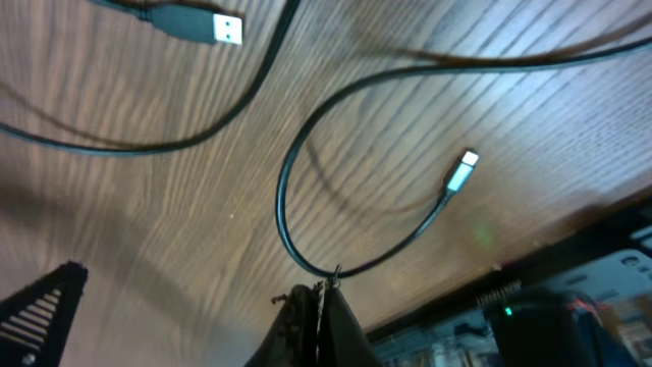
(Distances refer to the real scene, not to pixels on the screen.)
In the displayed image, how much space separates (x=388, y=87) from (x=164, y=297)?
0.359m

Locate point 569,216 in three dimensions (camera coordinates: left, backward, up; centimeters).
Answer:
(-18.1, -24.0, -2.6)

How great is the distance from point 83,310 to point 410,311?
42.0cm

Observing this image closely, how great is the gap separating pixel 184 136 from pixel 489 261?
265 mm

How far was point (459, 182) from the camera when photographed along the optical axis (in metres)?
0.216

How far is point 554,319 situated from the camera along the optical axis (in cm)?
25.9

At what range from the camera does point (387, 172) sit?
0.220m

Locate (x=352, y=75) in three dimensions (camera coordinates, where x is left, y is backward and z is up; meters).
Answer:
(-0.016, -0.171, 0.055)

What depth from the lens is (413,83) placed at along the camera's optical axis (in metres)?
0.172

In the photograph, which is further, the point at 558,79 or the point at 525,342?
the point at 525,342

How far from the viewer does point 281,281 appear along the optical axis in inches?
13.39

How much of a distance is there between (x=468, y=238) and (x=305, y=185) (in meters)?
0.141

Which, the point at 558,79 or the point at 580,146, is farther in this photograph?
the point at 580,146

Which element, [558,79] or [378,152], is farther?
[378,152]

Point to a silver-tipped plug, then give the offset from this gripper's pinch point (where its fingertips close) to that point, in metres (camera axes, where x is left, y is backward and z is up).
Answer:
(464,168), offset (-0.089, -0.113, 0.043)

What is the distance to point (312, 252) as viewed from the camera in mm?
296

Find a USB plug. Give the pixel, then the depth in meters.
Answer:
(219, 28), 0.152 meters

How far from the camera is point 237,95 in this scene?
0.602 feet

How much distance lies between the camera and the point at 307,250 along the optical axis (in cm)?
29.4
